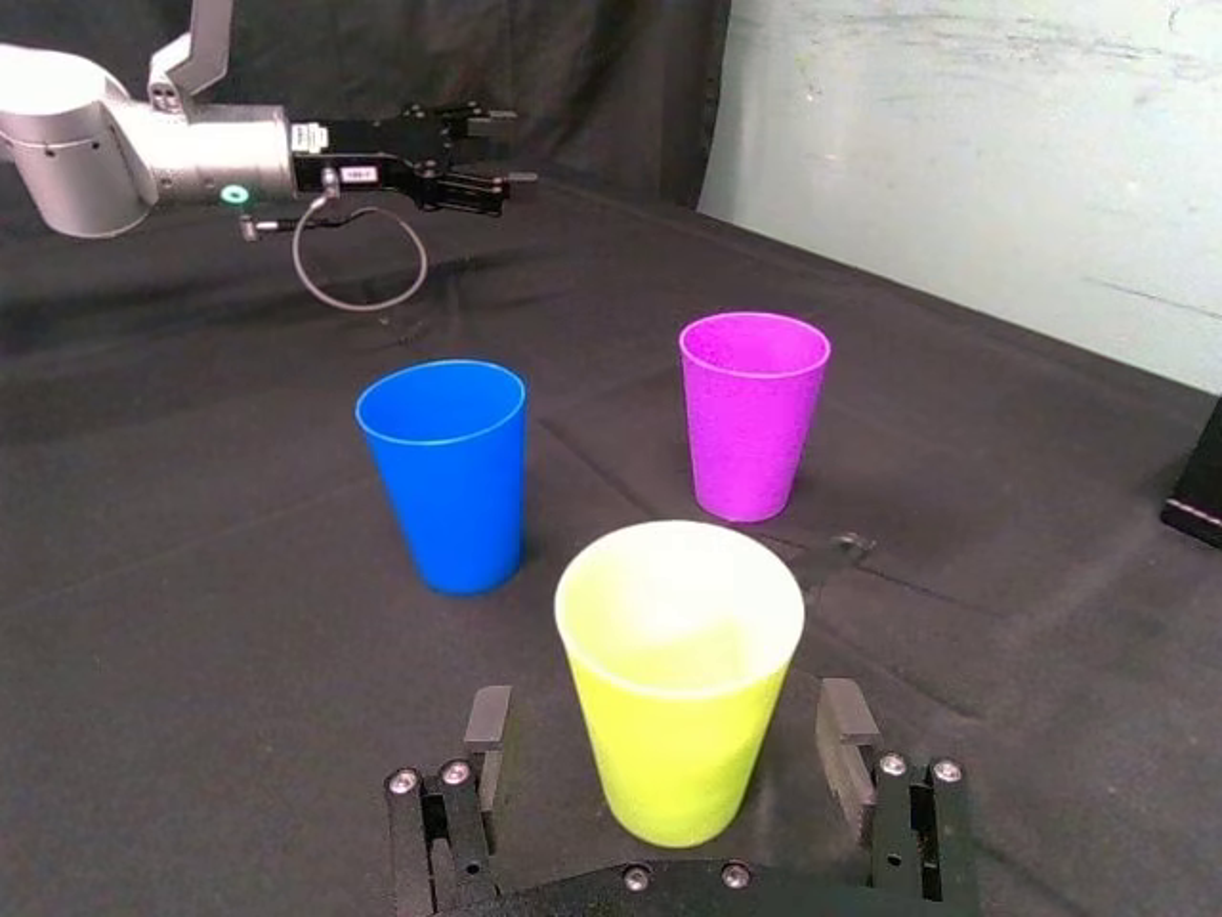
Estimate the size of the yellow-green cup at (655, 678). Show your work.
True span ≈ 9.1 cm
Opposite edges: (609, 808), (710, 523)
Apparent span = √((710 − 609)² + (808 − 523)²) = 302 px
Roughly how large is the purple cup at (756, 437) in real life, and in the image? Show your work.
True span ≈ 9.7 cm
Opposite edges: (756, 312), (756, 520)
Apparent span = 520 − 312 = 208 px
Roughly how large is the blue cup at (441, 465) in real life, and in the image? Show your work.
True span ≈ 9.5 cm
Opposite edges: (441, 362), (441, 591)
Apparent span = 591 − 362 = 229 px
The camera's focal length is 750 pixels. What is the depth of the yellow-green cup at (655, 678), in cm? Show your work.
Depth = focal length × true span ÷ apparent span = 750 × 9.1 ÷ 302 = 22.6 cm
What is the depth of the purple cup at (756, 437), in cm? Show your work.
Depth = focal length × true span ÷ apparent span = 750 × 9.7 ÷ 208 = 35.0 cm
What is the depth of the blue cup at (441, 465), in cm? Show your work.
Depth = focal length × true span ÷ apparent span = 750 × 9.5 ÷ 229 = 31.1 cm
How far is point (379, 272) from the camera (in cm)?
63.5
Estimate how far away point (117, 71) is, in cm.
74.2
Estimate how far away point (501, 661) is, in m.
0.283
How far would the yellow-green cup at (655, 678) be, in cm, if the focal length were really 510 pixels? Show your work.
Depth = focal length × true span ÷ apparent span = 510 × 9.1 ÷ 302 = 15.4 cm
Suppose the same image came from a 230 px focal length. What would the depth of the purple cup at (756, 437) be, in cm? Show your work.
Depth = focal length × true span ÷ apparent span = 230 × 9.7 ÷ 208 = 10.7 cm
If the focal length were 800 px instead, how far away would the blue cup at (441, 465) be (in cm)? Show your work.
Depth = focal length × true span ÷ apparent span = 800 × 9.5 ÷ 229 = 33.2 cm
